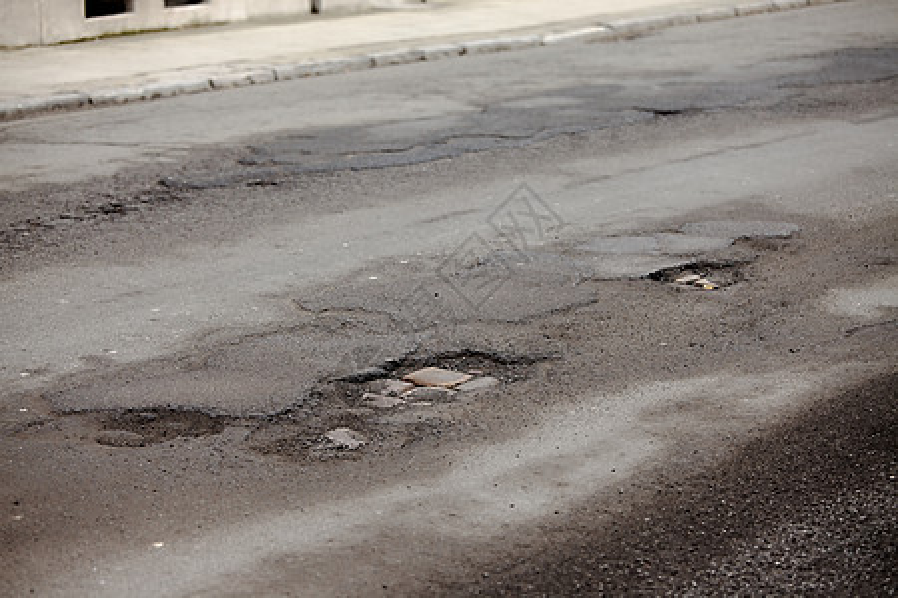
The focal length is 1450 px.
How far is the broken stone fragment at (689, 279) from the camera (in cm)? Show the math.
Edge pixels: (674, 281), (701, 278)
Physical size ≈ 15.7 cm
Size in pixels = sqrt((701 - 674)^2 + (281 - 278)^2) = 27 px
Depth = focal length * physical size / size in pixels = 1450 * 15.7 / 27 = 843.1 cm
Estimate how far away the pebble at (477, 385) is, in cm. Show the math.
Edge pixels: (455, 389), (498, 379)
Physical size ≈ 20.1 cm
Size in pixels = sqrt((498 - 455)^2 + (389 - 379)^2) = 44 px
Depth = focal length * physical size / size in pixels = 1450 * 20.1 / 44 = 662.4 cm
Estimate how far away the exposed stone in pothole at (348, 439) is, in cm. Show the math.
Edge pixels: (326, 438), (365, 438)
Physical size ≈ 16.5 cm
Size in pixels = 365 - 326 = 39 px
Depth = focal length * physical size / size in pixels = 1450 * 16.5 / 39 = 613.5 cm
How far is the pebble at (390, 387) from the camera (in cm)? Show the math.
Edge pixels: (370, 386), (415, 386)
Physical size ≈ 20.5 cm
Size in pixels = 415 - 370 = 45 px
Depth = focal length * physical size / size in pixels = 1450 * 20.5 / 45 = 660.6 cm
